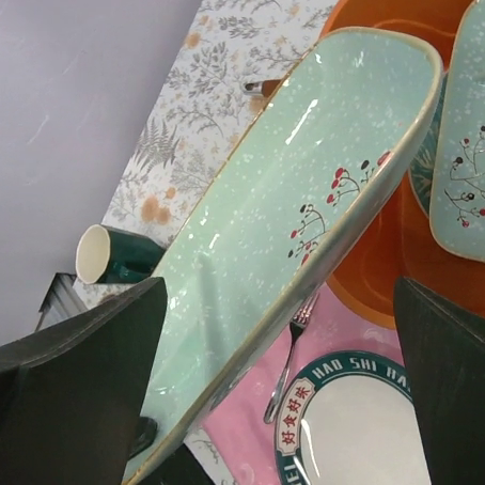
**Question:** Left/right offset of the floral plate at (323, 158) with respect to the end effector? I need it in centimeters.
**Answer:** About 1.9 centimeters right, I think.

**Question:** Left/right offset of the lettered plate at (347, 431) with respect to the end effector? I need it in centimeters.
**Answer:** About 6.9 centimeters right, I think.

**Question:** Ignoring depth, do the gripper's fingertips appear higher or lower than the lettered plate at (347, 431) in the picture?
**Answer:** In the picture, the gripper's fingertips appear higher than the lettered plate at (347, 431).

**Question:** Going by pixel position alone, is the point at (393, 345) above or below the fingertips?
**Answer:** In the picture, the point at (393, 345) is below the fingertips.

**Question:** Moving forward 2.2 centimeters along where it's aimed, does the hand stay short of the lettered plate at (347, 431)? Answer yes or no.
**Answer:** yes

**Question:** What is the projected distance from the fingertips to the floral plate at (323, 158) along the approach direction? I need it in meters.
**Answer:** Approx. 0.063 meters.

